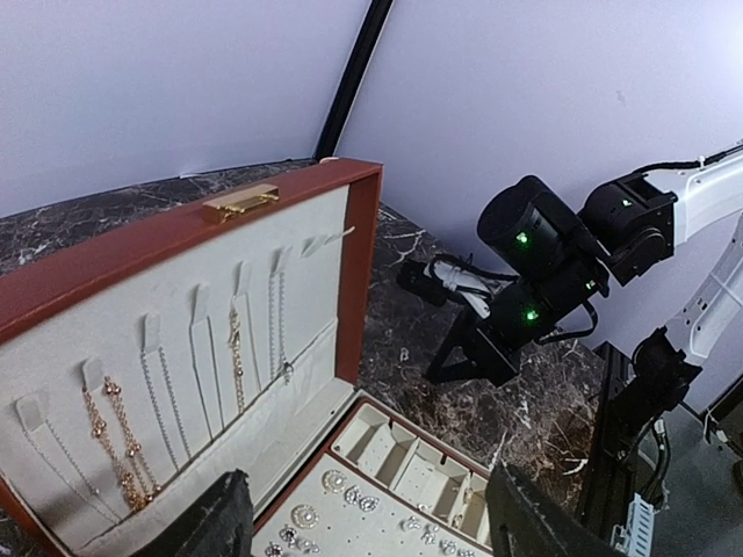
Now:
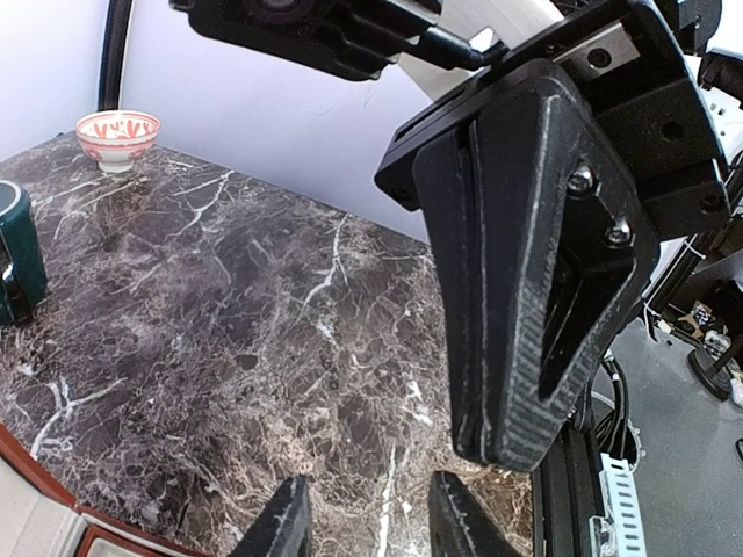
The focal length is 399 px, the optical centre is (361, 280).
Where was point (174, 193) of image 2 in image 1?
[384, 235]
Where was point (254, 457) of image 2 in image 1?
[427, 409]
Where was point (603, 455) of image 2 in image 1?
[636, 494]
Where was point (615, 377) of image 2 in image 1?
[662, 447]
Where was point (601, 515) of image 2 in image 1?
[623, 526]
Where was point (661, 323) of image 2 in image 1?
[719, 432]
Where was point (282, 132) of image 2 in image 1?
[465, 211]
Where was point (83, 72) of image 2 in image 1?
[315, 117]
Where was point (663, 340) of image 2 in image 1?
[715, 444]
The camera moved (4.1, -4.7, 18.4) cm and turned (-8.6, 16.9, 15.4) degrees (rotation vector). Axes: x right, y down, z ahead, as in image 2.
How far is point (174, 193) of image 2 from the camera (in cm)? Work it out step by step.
In image 1: (384, 235)
Lens distortion: too large to triangulate
Estimated depth ~ 43.6 cm
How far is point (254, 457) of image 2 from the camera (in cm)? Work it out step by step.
In image 1: (427, 409)
Lens distortion: too large to triangulate
Estimated depth ~ 22.7 cm
